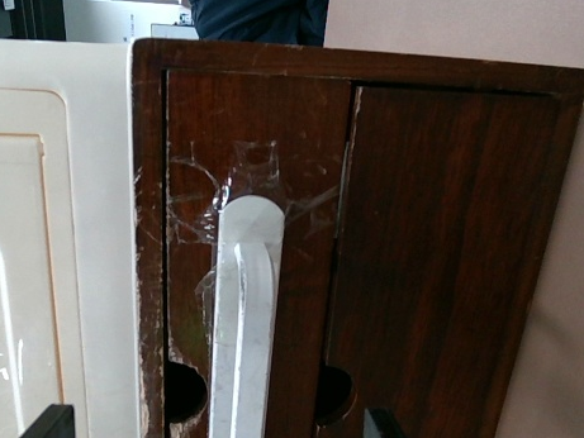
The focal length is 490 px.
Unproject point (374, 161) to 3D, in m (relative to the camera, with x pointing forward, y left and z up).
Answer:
(0.227, -0.037, 0.026)

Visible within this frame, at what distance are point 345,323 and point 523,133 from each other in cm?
12.4

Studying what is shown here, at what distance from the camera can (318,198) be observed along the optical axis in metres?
0.230

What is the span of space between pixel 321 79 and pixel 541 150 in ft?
0.375

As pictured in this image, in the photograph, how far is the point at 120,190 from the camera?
0.718 feet

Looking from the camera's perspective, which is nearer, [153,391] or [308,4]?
[153,391]

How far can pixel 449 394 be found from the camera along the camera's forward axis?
283mm

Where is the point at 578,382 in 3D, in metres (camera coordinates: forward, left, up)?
(0.246, -0.138, -0.080)

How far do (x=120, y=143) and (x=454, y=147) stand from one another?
151 mm

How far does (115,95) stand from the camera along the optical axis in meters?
0.207

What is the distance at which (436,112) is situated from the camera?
0.226 m

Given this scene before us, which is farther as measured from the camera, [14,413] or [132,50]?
[14,413]

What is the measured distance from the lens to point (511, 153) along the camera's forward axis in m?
0.241

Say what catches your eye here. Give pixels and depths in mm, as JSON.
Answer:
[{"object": "white loop handle", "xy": [242, 352], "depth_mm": 207}]

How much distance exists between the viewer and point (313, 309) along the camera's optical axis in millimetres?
249

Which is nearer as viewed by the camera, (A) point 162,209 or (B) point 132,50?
(B) point 132,50

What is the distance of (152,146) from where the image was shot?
8.14 inches

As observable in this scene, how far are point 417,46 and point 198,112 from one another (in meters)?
0.268
